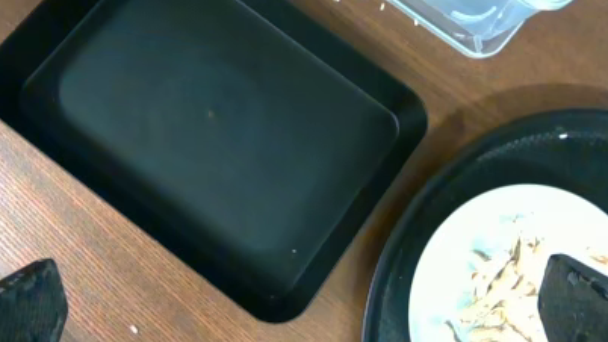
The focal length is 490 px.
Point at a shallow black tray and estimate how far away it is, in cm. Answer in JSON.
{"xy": [236, 130], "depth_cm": 37.4}
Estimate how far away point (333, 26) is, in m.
0.400
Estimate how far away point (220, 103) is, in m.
0.377
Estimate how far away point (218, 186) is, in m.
0.364
